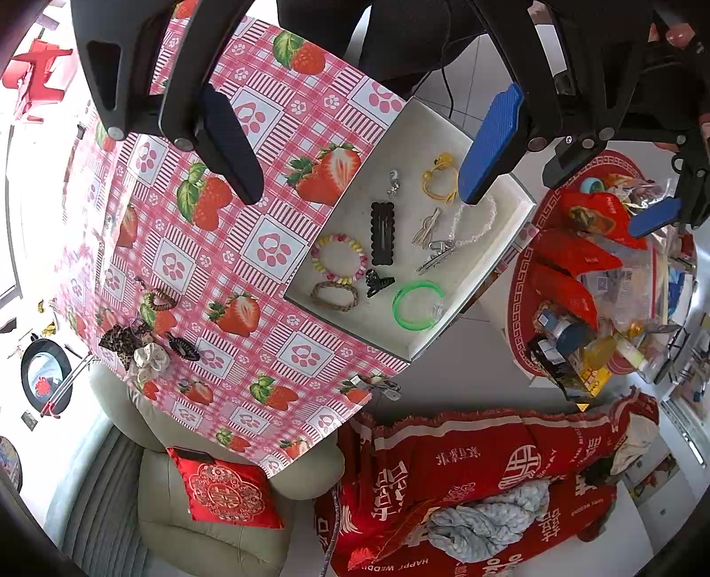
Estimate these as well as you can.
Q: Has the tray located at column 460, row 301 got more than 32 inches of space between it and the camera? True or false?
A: False.
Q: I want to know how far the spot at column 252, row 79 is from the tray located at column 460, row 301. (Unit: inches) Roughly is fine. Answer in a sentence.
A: The spot at column 252, row 79 and the tray located at column 460, row 301 are 16 inches apart.
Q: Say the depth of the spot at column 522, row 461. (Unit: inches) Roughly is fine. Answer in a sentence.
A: The distance from the camera to the spot at column 522, row 461 comes out to 36 inches.
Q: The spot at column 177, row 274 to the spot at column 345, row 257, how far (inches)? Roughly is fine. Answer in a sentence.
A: The direct distance between the spot at column 177, row 274 and the spot at column 345, row 257 works out to 10 inches.
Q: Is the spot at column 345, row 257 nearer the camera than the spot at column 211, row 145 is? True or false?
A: False.
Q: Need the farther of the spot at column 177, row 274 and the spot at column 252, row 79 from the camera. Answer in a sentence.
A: Of the spot at column 177, row 274 and the spot at column 252, row 79, the more distant from the viewpoint is the spot at column 177, row 274.
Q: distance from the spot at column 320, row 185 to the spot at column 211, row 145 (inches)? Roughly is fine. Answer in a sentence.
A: From the spot at column 320, row 185 to the spot at column 211, row 145 it is 10 inches.
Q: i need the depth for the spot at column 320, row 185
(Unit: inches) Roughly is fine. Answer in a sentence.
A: As far as I can tell, the spot at column 320, row 185 is 13 inches from the camera.
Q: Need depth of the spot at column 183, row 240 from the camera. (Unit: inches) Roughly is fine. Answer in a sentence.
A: Along the camera's viewing axis, the spot at column 183, row 240 is 13 inches out.
